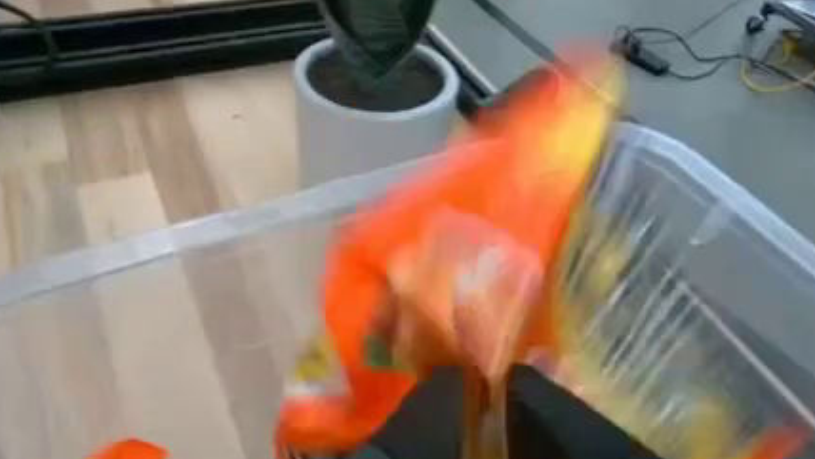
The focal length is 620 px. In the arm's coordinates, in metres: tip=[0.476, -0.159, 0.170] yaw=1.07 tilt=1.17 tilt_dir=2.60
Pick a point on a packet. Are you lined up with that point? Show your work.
Packet: pixel (463, 273)
Going straight down, the gripper lands at: (481, 392)
Error right in the image ≈ -0.004 m
Error up in the image ≈ 0.017 m
Image right, in the arm's axes = (cos(yaw), sin(yaw)) = (cos(1.07), sin(1.07)) = (0.480, 0.877)
Image up, in the arm's axes = (-sin(yaw), cos(yaw)) = (-0.877, 0.480)
Move = error right * image right + error up * image up = -0.004 * (0.480, 0.877) + 0.017 * (-0.877, 0.480) = (-0.017, 0.005) m
New position = tip + move = (0.476, -0.159) + (-0.017, 0.005) = (0.459, -0.154) m
Length of the move = sqrt((-0.017)^2 + 0.005^2) = 0.018 m
Lined up (within 0.02 m)? 0.018 < 0.02, so yes
